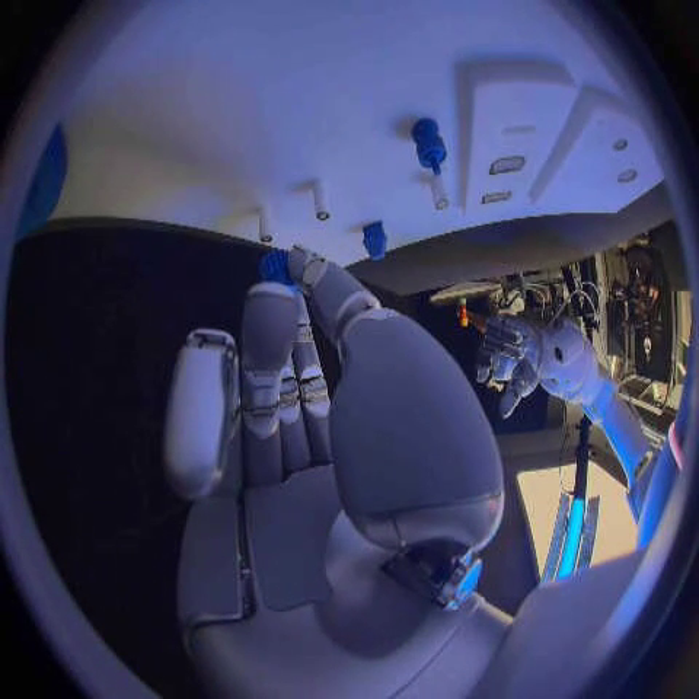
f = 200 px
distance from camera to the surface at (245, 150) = 6.4 centimetres.
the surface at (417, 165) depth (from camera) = 9.1 centimetres.
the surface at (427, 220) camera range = 15.7 centimetres.
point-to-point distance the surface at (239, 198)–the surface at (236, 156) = 3.0 centimetres.
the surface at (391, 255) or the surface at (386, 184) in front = The surface at (386, 184).
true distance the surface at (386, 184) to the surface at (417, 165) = 2.3 centimetres.
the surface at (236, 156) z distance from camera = 6.6 centimetres.
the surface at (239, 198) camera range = 9.3 centimetres.
